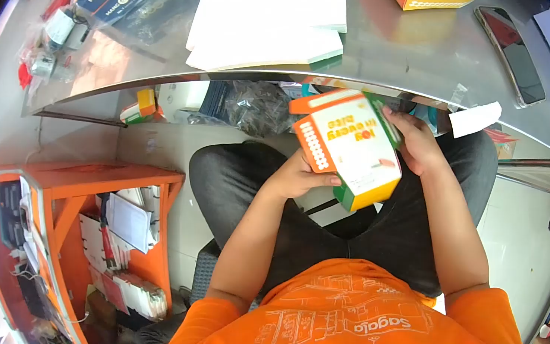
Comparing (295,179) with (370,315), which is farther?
(295,179)

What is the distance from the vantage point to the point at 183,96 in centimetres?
91.3

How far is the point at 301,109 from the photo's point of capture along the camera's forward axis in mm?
381

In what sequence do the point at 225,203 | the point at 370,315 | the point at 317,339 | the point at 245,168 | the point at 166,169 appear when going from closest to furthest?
the point at 317,339, the point at 370,315, the point at 225,203, the point at 245,168, the point at 166,169

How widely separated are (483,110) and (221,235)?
53.6cm

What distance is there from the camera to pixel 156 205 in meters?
1.028

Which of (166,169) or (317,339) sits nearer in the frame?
(317,339)

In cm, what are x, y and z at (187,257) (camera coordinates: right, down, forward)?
(-54.6, 50.3, 125.7)

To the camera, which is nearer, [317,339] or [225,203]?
[317,339]

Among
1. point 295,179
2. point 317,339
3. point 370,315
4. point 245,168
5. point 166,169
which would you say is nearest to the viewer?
point 317,339

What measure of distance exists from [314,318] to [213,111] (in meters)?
0.905

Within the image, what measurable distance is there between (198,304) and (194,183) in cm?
27.9

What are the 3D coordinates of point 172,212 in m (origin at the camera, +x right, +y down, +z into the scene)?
(-0.566, 0.211, 1.144)

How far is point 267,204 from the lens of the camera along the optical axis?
0.404 metres

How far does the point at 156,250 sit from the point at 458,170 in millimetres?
1277

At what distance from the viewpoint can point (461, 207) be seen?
0.913 ft

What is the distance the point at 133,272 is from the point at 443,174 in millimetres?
1538

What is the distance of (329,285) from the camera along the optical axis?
343mm

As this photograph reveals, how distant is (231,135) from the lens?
52.13 inches

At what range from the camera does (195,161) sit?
531mm

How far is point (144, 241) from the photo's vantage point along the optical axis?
89.9cm

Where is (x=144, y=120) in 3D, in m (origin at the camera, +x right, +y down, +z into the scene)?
(-0.813, -0.325, 1.228)

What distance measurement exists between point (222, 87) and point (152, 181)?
717mm
